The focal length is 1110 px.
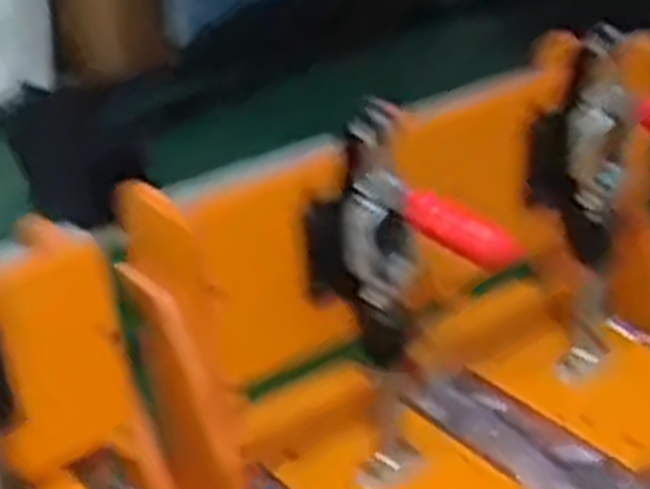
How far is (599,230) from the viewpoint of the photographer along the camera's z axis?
664 millimetres

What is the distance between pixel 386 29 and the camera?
3.896 feet

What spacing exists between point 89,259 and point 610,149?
0.309m

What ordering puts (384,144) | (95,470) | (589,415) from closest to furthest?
(384,144), (95,470), (589,415)

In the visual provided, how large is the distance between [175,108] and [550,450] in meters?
0.782

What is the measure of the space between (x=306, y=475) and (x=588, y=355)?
7.87 inches

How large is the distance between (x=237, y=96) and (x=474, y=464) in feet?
2.386

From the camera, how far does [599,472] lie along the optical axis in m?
0.627

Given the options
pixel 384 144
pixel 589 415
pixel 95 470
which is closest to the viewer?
pixel 384 144

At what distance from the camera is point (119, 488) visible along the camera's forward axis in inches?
23.83

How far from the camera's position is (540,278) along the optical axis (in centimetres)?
71.5

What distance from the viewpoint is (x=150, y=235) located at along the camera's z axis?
597 millimetres

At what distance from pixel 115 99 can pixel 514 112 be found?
75.5 centimetres

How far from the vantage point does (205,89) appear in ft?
4.238

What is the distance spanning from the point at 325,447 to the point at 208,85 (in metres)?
0.725

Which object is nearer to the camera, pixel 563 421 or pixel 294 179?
pixel 294 179

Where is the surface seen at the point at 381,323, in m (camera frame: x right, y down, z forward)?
(0.030, 0.042, 0.590)

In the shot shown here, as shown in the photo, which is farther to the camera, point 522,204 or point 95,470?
point 522,204

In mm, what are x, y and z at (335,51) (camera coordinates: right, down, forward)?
(9, -201, 1203)

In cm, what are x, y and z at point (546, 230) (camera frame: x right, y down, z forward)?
(13.3, -0.7, 69.0)

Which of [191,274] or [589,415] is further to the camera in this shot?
[589,415]

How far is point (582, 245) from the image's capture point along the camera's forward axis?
0.677m

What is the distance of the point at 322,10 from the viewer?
1.188m
